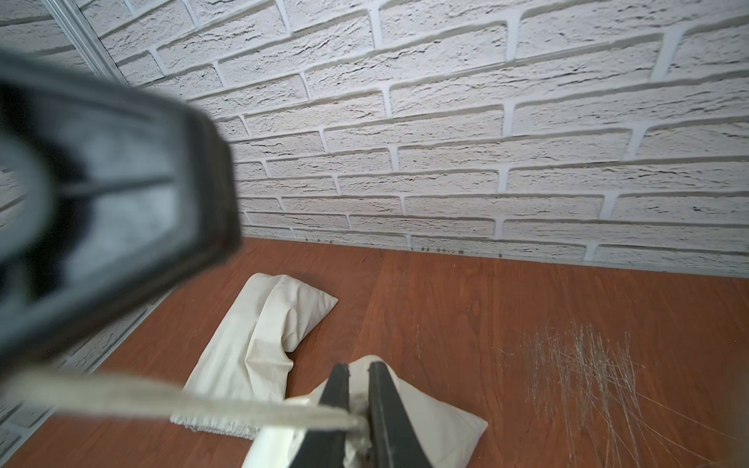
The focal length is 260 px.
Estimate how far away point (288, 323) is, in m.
0.419
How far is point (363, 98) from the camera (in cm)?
43.9
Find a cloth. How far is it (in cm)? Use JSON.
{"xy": [243, 367], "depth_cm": 39.5}
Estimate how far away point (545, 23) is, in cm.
31.3
